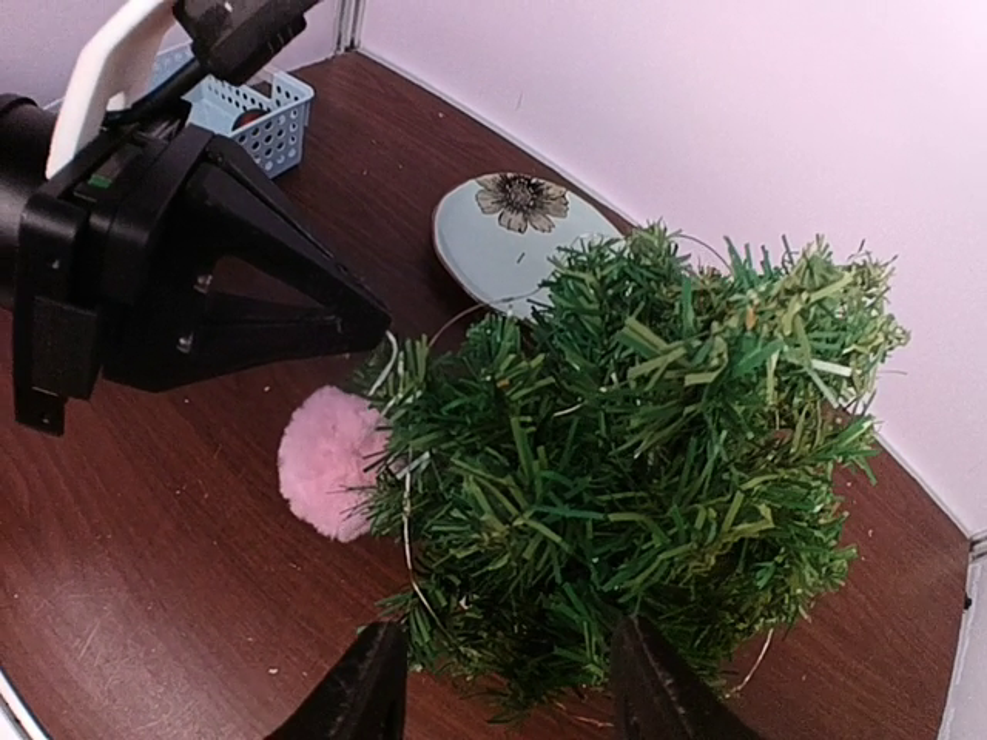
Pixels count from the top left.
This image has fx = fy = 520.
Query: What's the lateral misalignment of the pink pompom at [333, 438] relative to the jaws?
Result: left by 68 millimetres
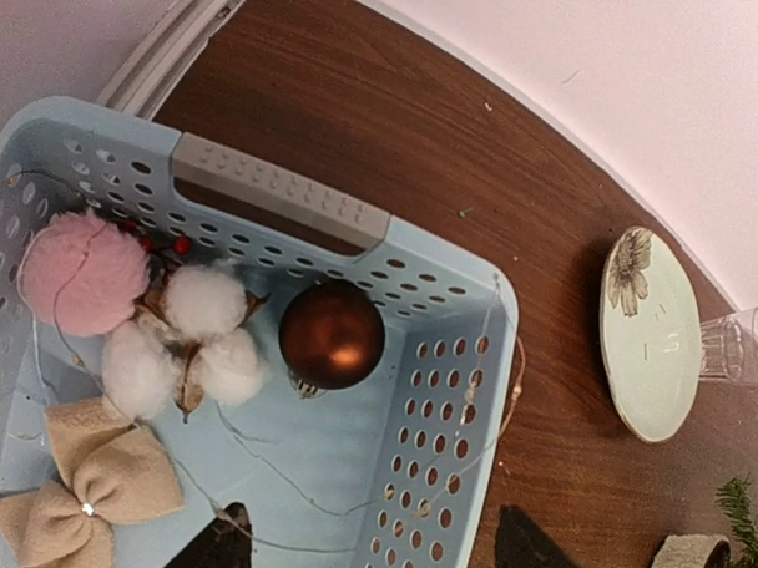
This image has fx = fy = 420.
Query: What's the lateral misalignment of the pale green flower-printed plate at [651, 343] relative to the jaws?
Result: right by 259 millimetres
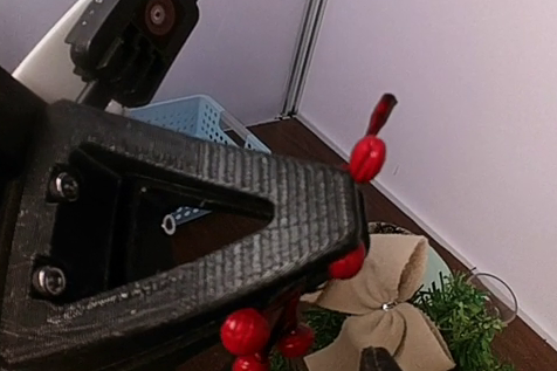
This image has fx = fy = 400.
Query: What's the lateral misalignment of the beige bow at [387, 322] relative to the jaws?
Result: right by 42 millimetres
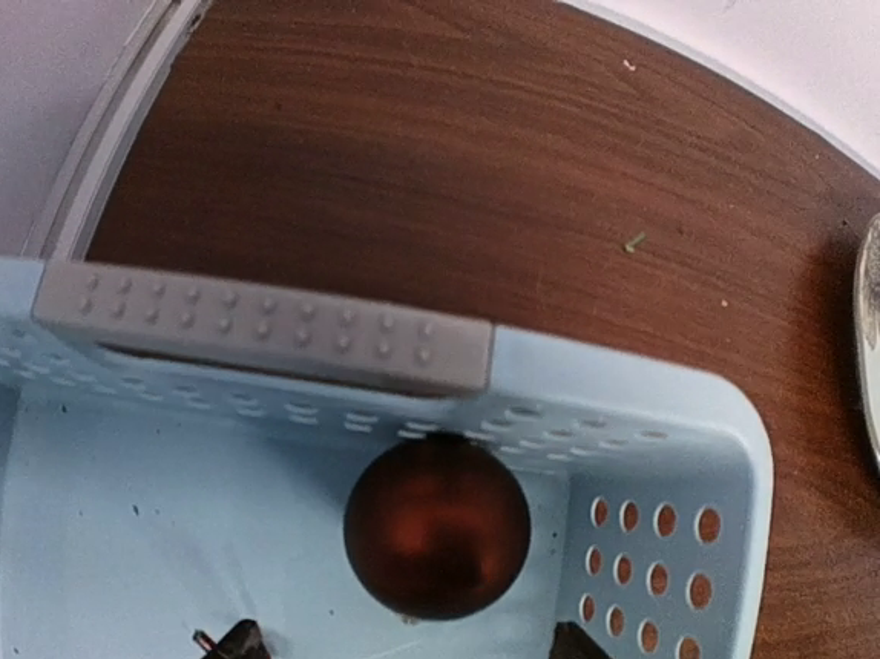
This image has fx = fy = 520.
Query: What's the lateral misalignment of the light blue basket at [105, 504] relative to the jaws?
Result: left by 96 millimetres
